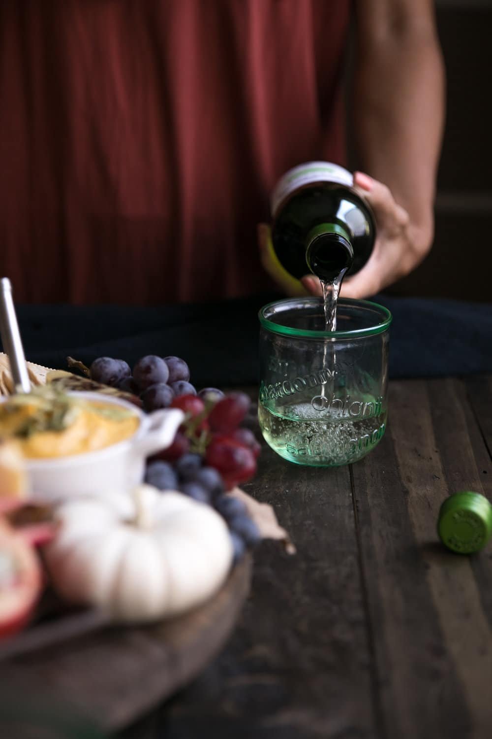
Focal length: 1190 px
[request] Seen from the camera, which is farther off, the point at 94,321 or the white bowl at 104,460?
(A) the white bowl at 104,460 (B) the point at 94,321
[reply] B
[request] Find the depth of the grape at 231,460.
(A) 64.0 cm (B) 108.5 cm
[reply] A
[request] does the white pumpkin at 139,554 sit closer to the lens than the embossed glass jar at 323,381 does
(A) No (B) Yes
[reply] B
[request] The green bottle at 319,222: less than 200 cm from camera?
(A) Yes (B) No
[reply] A
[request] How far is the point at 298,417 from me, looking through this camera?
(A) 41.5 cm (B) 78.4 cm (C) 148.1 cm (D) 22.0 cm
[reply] B
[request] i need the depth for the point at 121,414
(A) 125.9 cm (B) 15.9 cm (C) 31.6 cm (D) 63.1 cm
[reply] D
